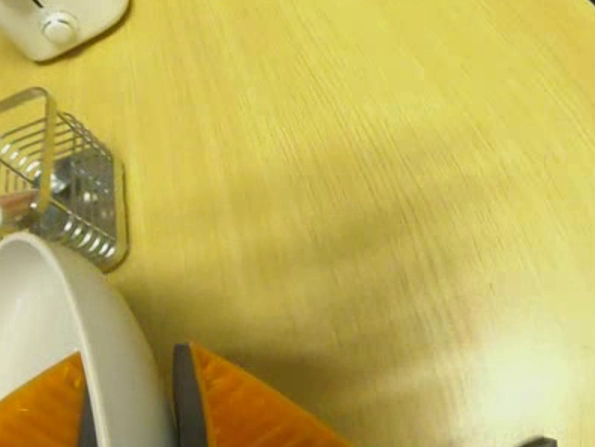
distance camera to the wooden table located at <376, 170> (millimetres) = 278
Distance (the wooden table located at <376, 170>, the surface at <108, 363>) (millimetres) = 206
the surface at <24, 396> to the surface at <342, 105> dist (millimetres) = 262
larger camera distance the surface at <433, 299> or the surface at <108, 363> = surface at <433, 299>
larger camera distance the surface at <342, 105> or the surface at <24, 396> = surface at <342, 105>
